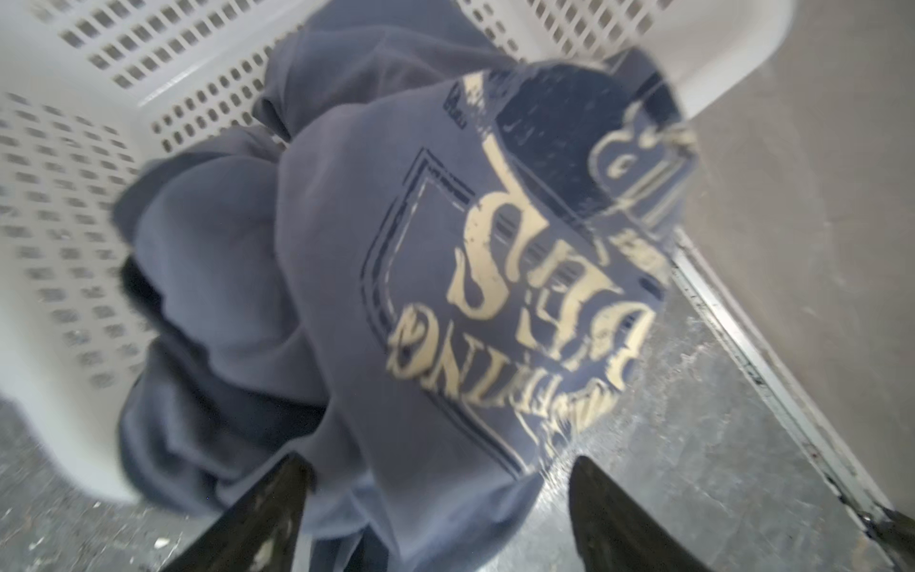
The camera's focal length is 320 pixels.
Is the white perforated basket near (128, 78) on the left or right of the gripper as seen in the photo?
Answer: Left
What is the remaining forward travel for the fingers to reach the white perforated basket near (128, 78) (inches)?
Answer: Approx. 7.4 inches
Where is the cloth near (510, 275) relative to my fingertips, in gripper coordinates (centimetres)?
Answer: 2.3 centimetres right, 4.4 centimetres up, 3.1 centimetres forward
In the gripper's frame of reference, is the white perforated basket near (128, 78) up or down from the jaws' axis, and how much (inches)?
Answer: 4.2 inches up
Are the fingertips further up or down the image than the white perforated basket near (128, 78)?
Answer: Down
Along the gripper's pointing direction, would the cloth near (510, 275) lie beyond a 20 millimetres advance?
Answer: Yes
